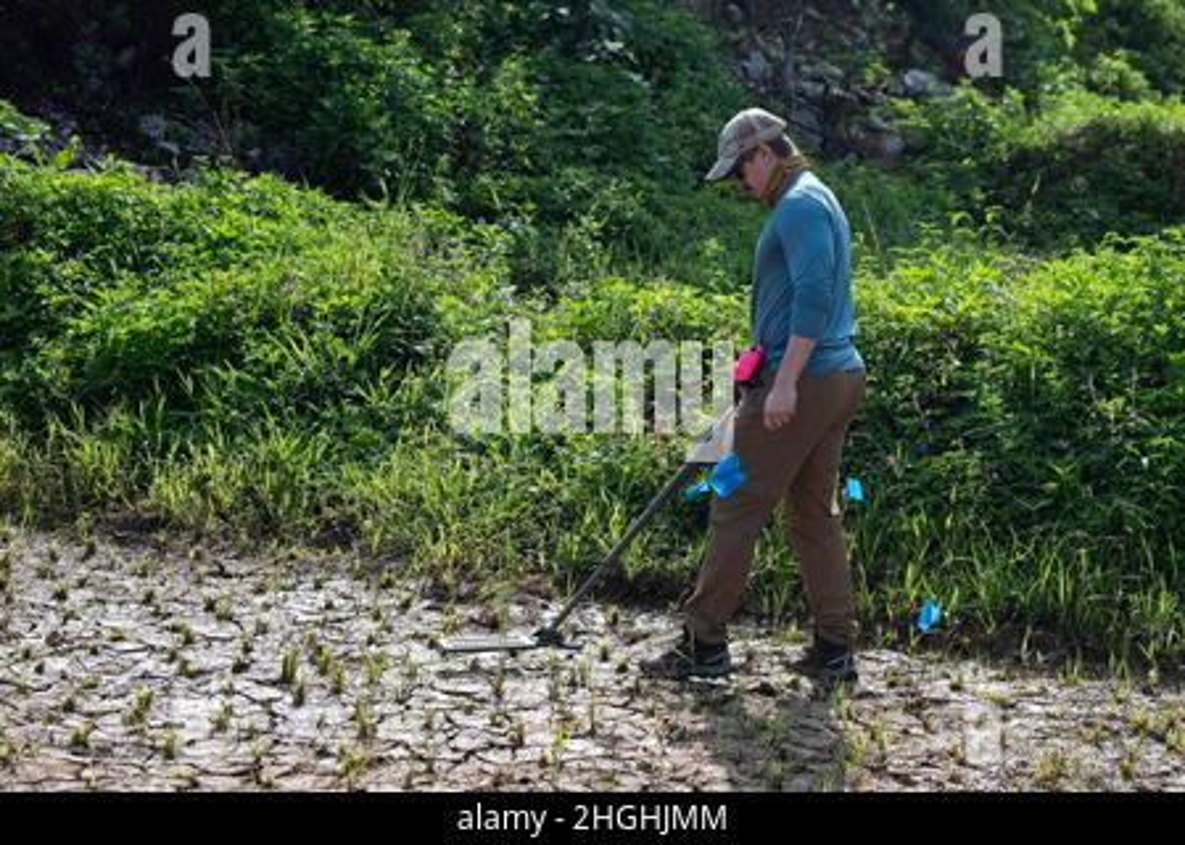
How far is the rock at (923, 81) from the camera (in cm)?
1218.0
